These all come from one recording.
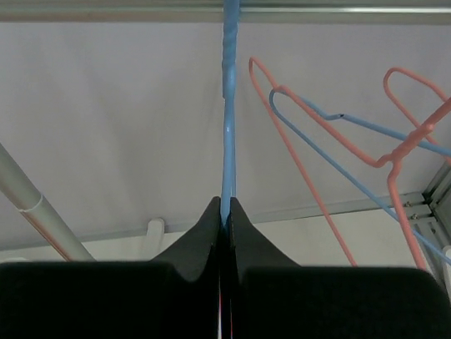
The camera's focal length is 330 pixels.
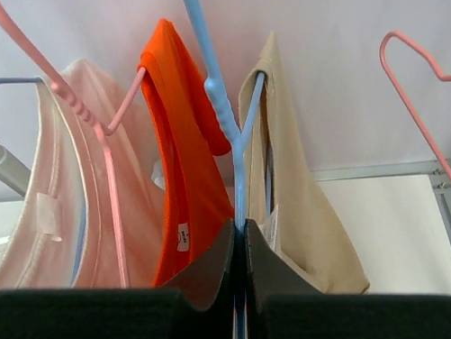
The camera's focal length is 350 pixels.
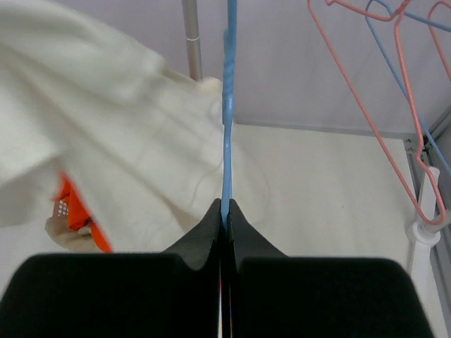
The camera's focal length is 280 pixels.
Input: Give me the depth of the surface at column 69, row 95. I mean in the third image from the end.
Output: approximately 0.402 metres
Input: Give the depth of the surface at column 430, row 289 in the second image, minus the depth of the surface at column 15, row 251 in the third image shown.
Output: -0.104 metres
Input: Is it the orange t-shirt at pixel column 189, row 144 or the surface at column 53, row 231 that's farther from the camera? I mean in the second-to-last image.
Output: the orange t-shirt at pixel column 189, row 144
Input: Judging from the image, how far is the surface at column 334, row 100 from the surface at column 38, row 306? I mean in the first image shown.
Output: approximately 0.468 metres
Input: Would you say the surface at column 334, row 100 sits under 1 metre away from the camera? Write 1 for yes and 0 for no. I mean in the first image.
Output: 1
